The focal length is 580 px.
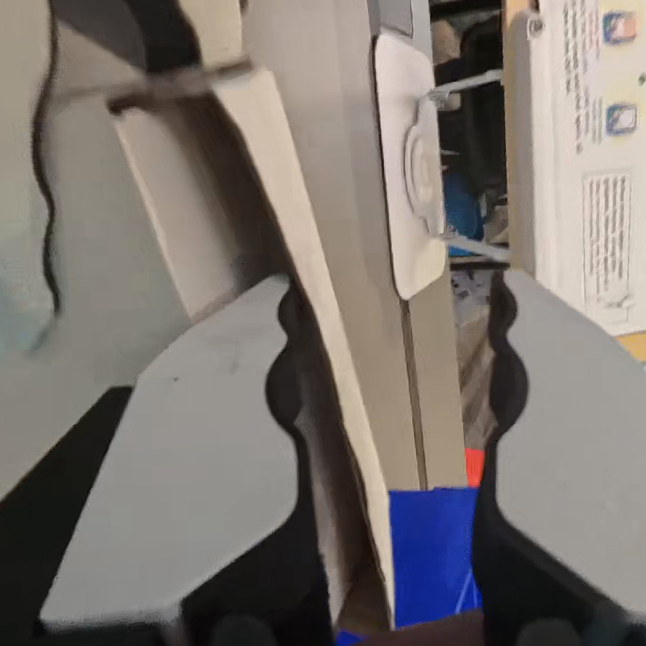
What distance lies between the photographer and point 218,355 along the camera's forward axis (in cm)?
10.1

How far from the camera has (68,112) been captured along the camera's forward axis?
0.110m

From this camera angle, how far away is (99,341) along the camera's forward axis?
135mm

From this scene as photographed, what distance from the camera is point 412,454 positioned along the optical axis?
0.561m

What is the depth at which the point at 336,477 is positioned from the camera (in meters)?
0.166

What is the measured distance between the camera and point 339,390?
151 mm

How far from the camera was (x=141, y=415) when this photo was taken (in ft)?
0.297

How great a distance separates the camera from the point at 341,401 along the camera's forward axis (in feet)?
0.489
